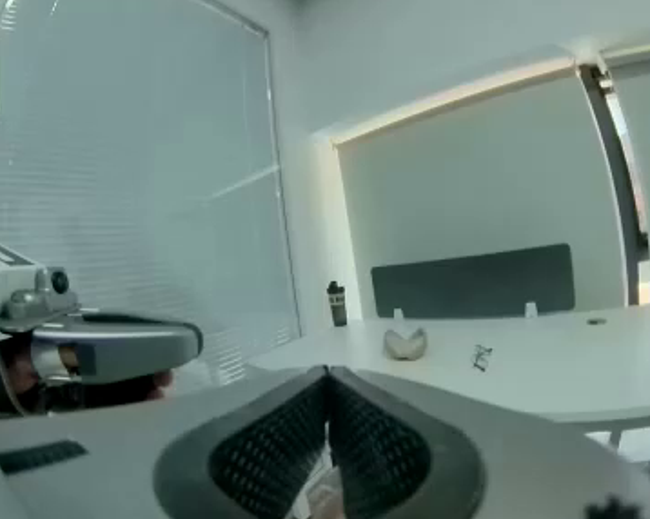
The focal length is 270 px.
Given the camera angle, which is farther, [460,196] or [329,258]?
[329,258]

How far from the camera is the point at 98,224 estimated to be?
67.9 centimetres

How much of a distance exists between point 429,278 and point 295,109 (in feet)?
3.565

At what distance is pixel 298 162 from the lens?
4.306 ft

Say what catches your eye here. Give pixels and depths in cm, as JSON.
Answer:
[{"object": "case", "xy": [405, 343], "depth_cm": 78.6}]

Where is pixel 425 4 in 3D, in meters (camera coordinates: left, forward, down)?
(-0.502, 0.978, -1.260)

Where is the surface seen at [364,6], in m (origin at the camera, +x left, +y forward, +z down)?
(-0.216, 1.174, -1.434)

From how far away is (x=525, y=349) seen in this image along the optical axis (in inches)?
25.31

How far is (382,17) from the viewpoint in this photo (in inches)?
44.24

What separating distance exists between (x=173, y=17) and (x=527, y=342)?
69.83 inches

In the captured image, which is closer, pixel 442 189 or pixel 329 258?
pixel 442 189

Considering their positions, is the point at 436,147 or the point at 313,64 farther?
the point at 313,64

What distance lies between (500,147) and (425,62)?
52.8 centimetres

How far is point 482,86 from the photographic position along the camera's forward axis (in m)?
0.968

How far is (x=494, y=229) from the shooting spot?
1.033 meters

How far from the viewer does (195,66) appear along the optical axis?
91.5cm

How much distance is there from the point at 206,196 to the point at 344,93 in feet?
3.014

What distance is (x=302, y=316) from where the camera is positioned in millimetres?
1228
